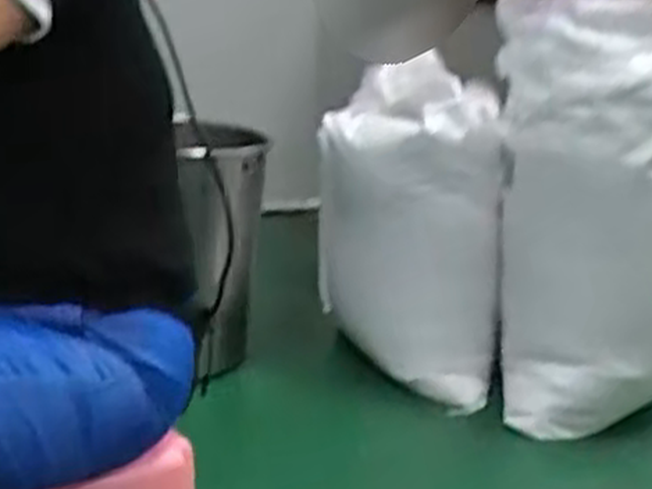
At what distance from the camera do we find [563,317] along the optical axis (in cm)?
156.2

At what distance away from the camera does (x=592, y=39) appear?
4.847ft

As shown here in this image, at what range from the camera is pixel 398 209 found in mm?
1618

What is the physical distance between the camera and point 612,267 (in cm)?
150.5

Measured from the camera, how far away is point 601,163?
4.733 feet

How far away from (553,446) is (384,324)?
0.32 meters

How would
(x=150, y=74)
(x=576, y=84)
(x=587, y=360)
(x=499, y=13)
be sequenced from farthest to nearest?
(x=499, y=13)
(x=587, y=360)
(x=576, y=84)
(x=150, y=74)

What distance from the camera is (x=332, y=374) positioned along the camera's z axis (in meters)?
1.76

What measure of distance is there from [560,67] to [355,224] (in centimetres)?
40.0

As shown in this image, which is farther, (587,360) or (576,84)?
(587,360)

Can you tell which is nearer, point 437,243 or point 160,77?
point 160,77

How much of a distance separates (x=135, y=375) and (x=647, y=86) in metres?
0.88

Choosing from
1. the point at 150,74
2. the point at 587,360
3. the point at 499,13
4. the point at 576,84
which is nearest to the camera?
the point at 150,74

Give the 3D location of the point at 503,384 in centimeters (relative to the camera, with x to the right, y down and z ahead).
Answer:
(27.4, 21.5, 160.7)

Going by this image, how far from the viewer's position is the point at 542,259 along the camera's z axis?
156.0 centimetres

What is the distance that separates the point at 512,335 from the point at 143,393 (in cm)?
85.9

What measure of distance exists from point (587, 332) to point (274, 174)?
3.491 feet

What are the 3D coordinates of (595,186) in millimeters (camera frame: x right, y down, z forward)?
(378, -81, 1460)

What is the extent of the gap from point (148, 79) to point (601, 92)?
0.75 meters

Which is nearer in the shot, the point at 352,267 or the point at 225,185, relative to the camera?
the point at 225,185

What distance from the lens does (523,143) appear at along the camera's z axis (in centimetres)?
152.7

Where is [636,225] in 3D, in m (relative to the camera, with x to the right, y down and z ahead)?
(0.439, -0.027, 1.476)

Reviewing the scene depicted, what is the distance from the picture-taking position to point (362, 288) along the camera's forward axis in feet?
5.44
